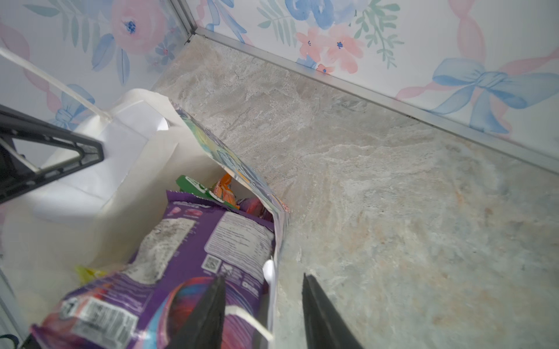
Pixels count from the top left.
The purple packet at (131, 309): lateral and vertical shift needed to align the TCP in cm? left by 8; down by 4
